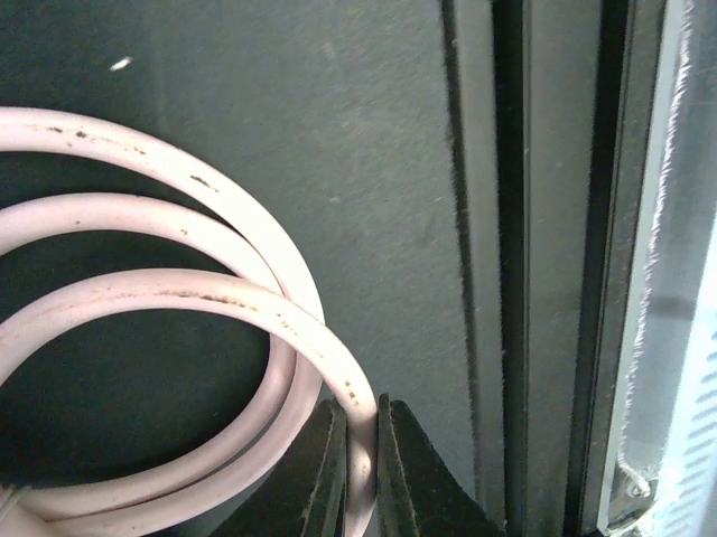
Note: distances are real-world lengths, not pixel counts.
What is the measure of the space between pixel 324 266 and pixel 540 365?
0.286 ft

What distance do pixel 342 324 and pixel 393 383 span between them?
29mm

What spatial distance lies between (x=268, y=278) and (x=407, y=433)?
4.1cm

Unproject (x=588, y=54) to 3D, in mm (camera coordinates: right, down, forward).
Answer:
(57, -54, 108)

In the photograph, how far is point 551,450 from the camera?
17.1cm

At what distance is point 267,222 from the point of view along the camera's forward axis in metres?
0.087

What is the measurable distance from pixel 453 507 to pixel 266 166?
2.87 inches

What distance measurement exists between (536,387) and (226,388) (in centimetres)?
10.4

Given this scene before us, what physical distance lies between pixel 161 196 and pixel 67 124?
0.020 meters

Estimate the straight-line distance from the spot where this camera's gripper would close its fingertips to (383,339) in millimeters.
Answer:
32

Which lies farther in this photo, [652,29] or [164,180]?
[652,29]

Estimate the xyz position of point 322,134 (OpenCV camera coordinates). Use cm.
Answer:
(-0.8, -3.0, 9.5)

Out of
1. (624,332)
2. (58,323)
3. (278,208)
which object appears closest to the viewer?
(58,323)

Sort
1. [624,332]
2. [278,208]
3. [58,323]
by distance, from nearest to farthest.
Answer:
[58,323]
[278,208]
[624,332]

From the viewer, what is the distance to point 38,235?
3.17 inches

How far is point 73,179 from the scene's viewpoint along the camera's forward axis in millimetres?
82

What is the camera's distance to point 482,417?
15.1cm

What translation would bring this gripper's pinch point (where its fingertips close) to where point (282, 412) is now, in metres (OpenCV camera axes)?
(-0.019, 0.001, 0.011)

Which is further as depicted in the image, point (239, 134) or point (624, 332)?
point (624, 332)

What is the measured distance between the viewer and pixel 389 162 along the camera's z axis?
0.103m

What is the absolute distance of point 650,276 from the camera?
5.75 inches

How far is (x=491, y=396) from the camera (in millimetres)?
148

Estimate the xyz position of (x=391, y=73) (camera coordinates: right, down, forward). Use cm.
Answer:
(0.7, -4.3, 9.5)

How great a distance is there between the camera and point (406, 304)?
122 millimetres

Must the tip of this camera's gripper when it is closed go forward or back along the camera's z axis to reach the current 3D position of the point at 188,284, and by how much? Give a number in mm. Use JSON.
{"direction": "back", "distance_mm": 18}

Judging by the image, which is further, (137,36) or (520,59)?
(520,59)

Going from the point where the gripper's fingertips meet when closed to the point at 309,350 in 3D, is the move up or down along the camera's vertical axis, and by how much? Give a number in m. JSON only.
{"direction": "up", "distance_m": 0.018}
